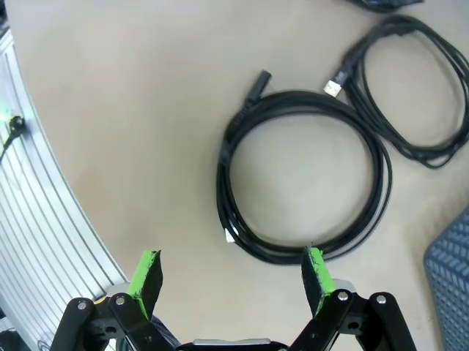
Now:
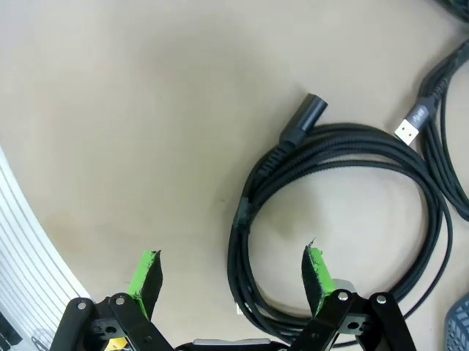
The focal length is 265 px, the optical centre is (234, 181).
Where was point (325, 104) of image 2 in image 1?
[270, 74]
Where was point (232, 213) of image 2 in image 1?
[218, 156]
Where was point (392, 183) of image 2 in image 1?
[332, 128]
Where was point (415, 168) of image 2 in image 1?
[346, 113]
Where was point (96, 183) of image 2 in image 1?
[120, 145]
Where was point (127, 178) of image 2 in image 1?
[144, 139]
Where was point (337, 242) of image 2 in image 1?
[298, 175]
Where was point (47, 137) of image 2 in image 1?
[83, 117]
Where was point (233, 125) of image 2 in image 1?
[215, 97]
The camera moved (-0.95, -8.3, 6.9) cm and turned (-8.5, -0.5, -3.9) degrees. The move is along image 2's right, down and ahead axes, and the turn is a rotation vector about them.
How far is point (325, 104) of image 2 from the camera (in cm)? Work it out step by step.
Match in image 1: (270, 74)
Lens distortion: too large to triangulate
Depth ≈ 13.7 cm
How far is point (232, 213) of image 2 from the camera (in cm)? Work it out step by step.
Match in image 1: (218, 156)
Lens distortion: small
With the camera's turn undone = (218, 156) rotated by (8.5, 0.5, 3.9) degrees = (223, 115)
Disparity in y = 115 - 213 = -98 px
Pixels from centre = 115 - 181 = -66 px
Depth = (focal length * move down - pixels from centre * move ahead) / disparity = (265 * (-8.3) - (-66) * 6.9) / (-98) = (-2199.5 - (-455.4)) / (-98) = -1744.1 / (-98) = 17.8 cm
